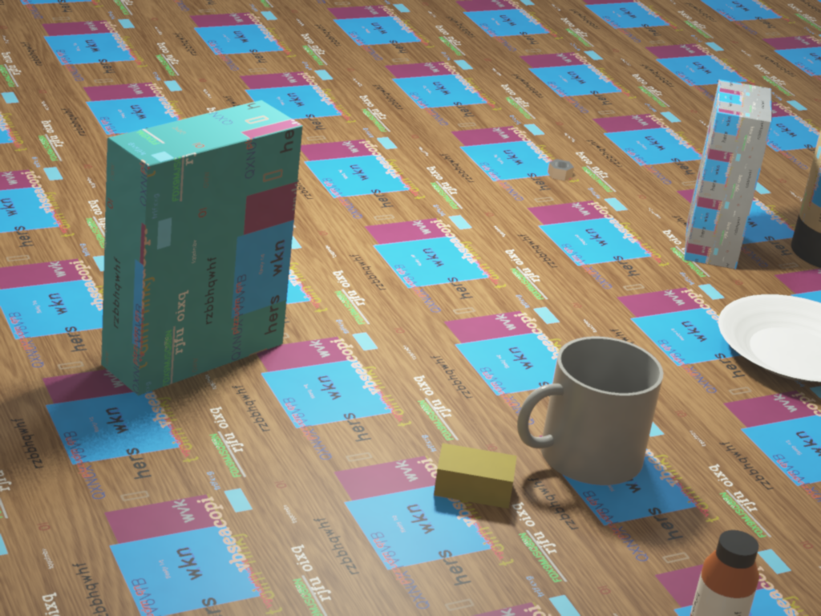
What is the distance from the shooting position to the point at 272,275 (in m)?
1.552

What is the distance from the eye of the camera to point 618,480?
1475 mm

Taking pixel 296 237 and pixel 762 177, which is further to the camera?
pixel 762 177

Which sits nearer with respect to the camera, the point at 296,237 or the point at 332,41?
the point at 296,237

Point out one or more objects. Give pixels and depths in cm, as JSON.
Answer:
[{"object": "box", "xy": [728, 173], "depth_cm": 178.6}, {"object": "block", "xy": [475, 476], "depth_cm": 141.6}]

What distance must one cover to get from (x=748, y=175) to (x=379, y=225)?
39.3cm

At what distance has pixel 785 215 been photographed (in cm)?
196.8

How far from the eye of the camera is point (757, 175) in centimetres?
178.2

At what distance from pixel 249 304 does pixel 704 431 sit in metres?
0.432

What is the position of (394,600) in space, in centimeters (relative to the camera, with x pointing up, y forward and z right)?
(-22.5, 131.2, -1.3)

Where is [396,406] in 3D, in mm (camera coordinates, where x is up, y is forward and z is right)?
(-89, 1540, -13)

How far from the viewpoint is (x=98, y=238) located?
5.701 feet

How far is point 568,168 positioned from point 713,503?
0.612 m

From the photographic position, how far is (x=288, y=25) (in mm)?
2290

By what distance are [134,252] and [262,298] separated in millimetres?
156

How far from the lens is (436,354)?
1622mm

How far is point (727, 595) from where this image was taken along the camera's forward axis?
1278mm

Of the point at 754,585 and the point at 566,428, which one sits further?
the point at 566,428
